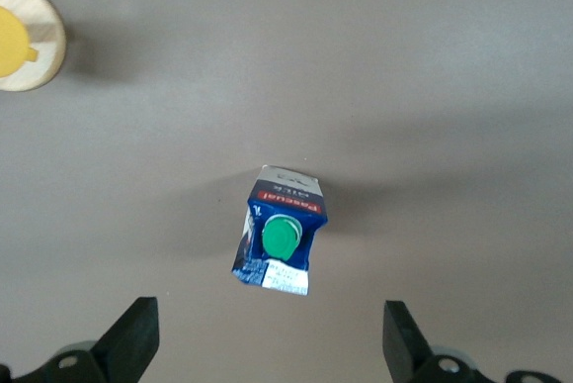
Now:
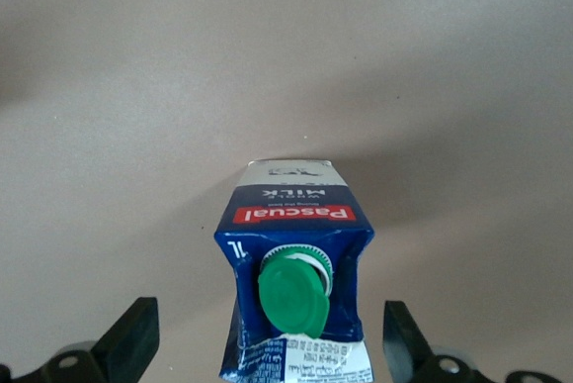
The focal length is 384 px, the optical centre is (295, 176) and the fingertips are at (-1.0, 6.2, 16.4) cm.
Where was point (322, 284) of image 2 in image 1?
[295, 239]
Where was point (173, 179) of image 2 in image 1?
[209, 162]
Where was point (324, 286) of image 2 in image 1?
[296, 240]
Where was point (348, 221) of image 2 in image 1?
[316, 212]
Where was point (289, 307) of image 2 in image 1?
[276, 245]
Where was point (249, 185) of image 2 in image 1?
[266, 180]
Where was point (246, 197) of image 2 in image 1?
[264, 186]
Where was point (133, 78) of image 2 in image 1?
[203, 89]
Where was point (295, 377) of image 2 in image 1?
[269, 282]
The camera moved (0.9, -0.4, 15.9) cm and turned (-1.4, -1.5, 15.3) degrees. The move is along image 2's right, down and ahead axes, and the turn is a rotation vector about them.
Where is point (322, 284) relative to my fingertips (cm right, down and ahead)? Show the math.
Match in image 1: (295, 239)
Lens distortion: small
Without the rotation = (295, 239) rotated by (1.4, 1.5, -15.3) degrees = (320, 226)
Shift in y = 226 - 284 = -58 px
Pixels from centre = 226 - 176 = 50 px
Depth = (focal length * move down - pixels from centre * move ahead) / shift = (384 * (-0.4) - 50 * 15.9) / (-58) = (-153.6 - 795) / (-58) = -948.6 / (-58) = 16.4 cm
Right of the camera = (x - centre x) * depth / focal length = (322 - 295) * 16.4 / 384 = 1.2 cm
Down from the camera = (y - centre y) * depth / focal length = (284 - 176) * 16.4 / 384 = 4.6 cm
From the fingertips = (right, down, depth) - fingertips = (1.2, 4.6, 16.4) - (-1.0, 6.2, 16.4) = (2.2, -1.6, 0.0) cm
Between the fingers? maybe
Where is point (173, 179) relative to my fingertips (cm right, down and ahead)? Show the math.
Match in image 1: (209, 162)
Lens distortion: small
Without the rotation = (209, 162) rotated by (1.4, 1.5, -15.3) degrees = (217, 175)
Shift in x = 217 - 173 = 44 px
Pixels from centre = 217 - 295 = -78 px
Depth = (focal length * move right - pixels from centre * move ahead) / shift = (384 * 0.9 - (-78) * 15.9) / 44 = (345.6 - (-1240.2)) / 44 = 1585.8 / 44 = 36.0 cm
Right of the camera = (x - centre x) * depth / focal length = (173 - 295) * 36.0 / 384 = -11.4 cm
Down from the camera = (y - centre y) * depth / focal length = (179 - 176) * 36.0 / 384 = 0.3 cm
From the fingertips = (right, down, depth) - fingertips = (-11.4, 0.3, 36.0) - (-1.0, 6.2, 16.4) = (-10.4, -5.9, 19.6) cm
Between the fingers? no
